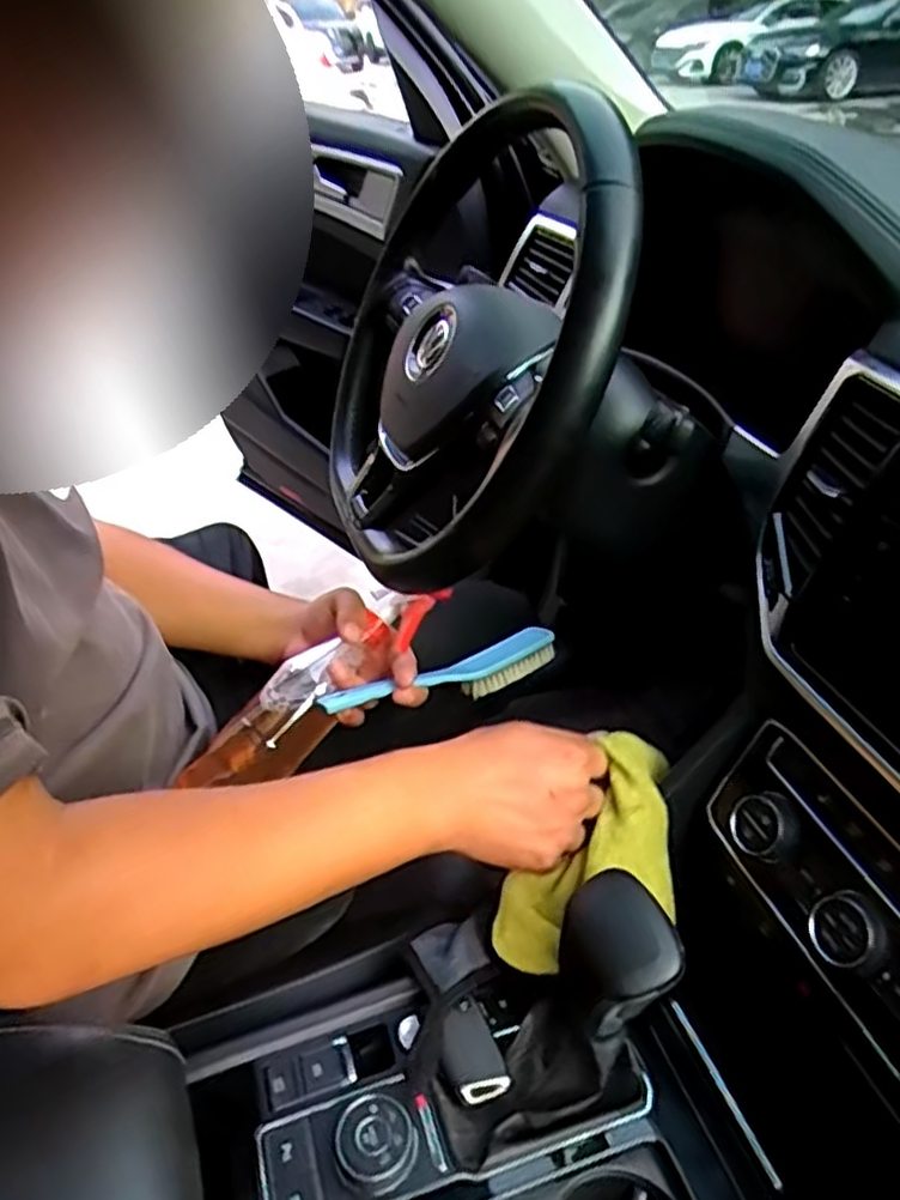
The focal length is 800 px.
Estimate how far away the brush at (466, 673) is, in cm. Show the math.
Edges: (327, 715), (554, 640)
Physical size parallel to the image plane ≈ 20.2 cm
Size in pixels = sqrt((554 - 327)^2 + (715 - 640)^2) = 239 px
Depth = focal length * physical size / size in pixels = 800 * 20.2 / 239 = 67.6 cm
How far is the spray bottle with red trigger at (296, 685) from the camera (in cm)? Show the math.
Edges: (174, 785), (451, 592)
Physical size parallel to the image plane ≈ 27.8 cm
Size in pixels = sqrt((451 - 174)^2 + (785 - 592)^2) = 338 px
Depth = focal length * physical size / size in pixels = 800 * 27.8 / 338 = 65.8 cm
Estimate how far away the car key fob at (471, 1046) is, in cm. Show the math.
Edges: (450, 1009), (490, 1101)
Physical size parallel to the image plane ≈ 6.3 cm
Size in pixels = sqrt((490 - 450)^2 + (1101 - 1009)^2) = 100 px
Depth = focal length * physical size / size in pixels = 800 * 6.3 / 100 = 50.4 cm
